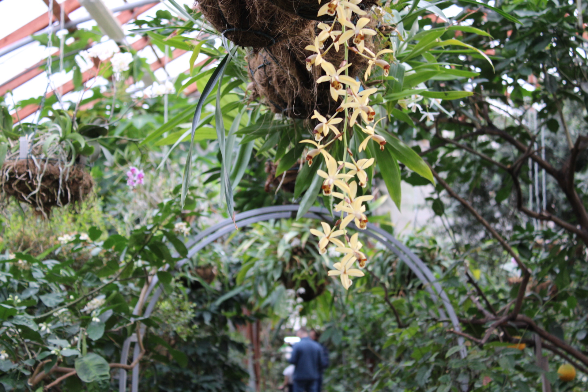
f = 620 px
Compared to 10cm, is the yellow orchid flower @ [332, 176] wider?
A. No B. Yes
A
